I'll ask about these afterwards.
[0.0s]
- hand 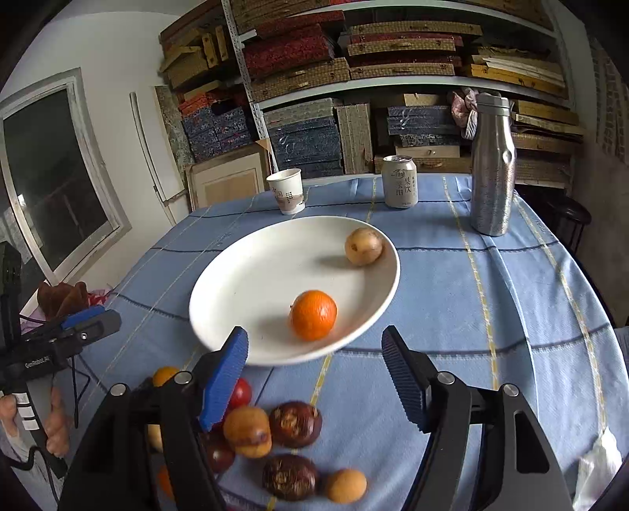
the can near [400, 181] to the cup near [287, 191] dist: 22 cm
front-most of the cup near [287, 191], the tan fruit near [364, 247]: the tan fruit
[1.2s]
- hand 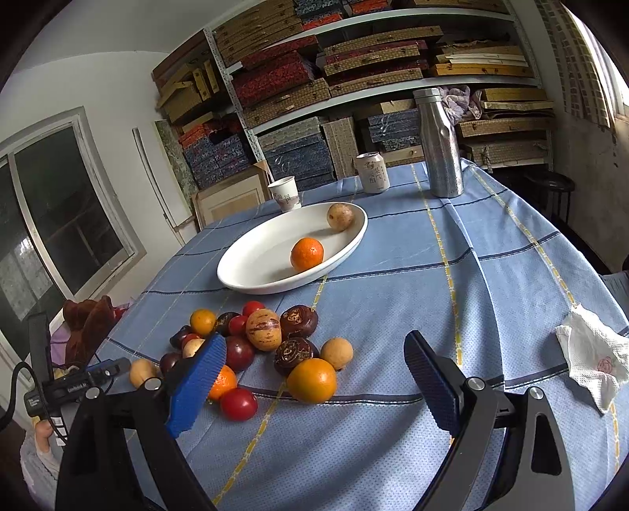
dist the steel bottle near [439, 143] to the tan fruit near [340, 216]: 23 cm
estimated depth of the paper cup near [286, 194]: 58 cm
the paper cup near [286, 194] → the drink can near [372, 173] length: 22 cm
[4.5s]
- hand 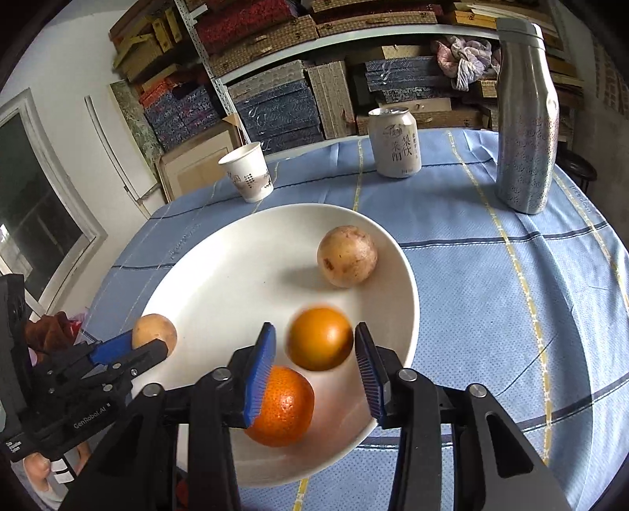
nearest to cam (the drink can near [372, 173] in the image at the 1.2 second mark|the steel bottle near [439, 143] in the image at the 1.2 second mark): the steel bottle
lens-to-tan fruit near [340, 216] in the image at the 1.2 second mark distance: 38 cm
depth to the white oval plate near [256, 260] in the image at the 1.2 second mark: 43 cm
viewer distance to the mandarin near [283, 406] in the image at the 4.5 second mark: 10 cm
